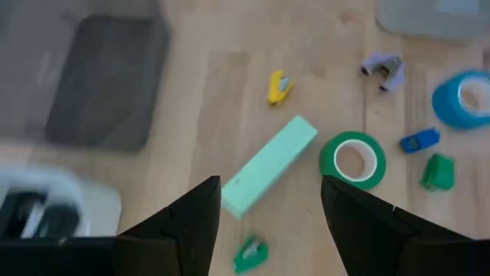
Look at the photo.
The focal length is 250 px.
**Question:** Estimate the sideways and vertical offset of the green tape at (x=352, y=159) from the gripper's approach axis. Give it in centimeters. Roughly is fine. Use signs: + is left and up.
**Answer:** [-10, -5]

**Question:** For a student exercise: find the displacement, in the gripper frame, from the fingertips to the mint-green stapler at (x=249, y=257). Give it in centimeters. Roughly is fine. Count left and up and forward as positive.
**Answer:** [1, -13, 9]

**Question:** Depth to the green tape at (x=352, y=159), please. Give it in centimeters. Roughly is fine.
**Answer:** 26

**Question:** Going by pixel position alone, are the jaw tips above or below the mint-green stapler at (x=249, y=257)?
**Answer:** above

